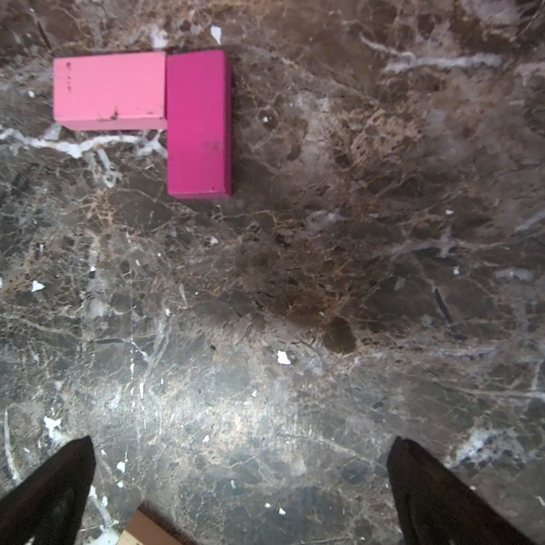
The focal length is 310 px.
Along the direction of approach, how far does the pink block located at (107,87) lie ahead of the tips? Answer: about 4.4in
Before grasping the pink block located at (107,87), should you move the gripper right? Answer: nope
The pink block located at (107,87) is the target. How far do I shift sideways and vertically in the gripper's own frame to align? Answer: left 2.6in; up 3.9in
